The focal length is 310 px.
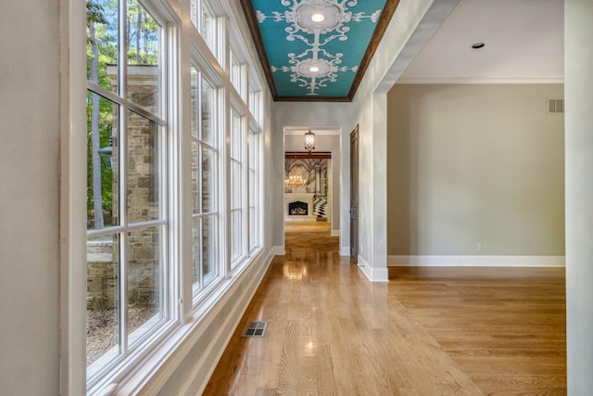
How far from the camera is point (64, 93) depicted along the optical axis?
0.78m

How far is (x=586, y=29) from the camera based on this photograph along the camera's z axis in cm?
112

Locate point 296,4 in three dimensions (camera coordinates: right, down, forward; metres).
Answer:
(0.00, -1.89, 3.02)

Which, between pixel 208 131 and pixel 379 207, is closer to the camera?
pixel 208 131

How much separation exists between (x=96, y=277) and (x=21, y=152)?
572mm

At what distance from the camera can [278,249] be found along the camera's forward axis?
6.06 m

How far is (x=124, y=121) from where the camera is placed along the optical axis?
4.00 feet

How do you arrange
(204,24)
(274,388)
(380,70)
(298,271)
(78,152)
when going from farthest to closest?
1. (298,271)
2. (380,70)
3. (204,24)
4. (274,388)
5. (78,152)

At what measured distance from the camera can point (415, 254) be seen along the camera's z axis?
5.06 m

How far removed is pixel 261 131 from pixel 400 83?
241 centimetres

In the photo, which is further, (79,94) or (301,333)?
(301,333)

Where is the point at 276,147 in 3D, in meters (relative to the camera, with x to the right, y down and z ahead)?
(-0.39, -0.98, 6.03)

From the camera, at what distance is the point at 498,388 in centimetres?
185

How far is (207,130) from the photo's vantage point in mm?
2309

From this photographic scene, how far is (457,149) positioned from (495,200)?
1.02 m

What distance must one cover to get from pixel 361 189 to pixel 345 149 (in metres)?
1.38

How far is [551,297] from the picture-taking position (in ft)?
11.5

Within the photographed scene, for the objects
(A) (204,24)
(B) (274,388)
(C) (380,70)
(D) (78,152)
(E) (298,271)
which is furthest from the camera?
(E) (298,271)

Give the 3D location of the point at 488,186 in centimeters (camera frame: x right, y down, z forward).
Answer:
(311, -18, 500)

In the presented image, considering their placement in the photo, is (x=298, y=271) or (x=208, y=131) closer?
(x=208, y=131)

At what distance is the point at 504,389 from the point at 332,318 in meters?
1.37

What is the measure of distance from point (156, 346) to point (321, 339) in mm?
1399

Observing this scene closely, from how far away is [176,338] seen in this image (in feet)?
4.88
